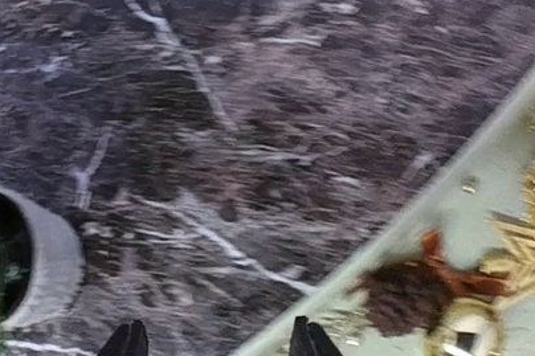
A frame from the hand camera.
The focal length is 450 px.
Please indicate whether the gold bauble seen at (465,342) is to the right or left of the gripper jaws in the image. Right
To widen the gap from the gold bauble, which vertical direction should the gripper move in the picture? Up
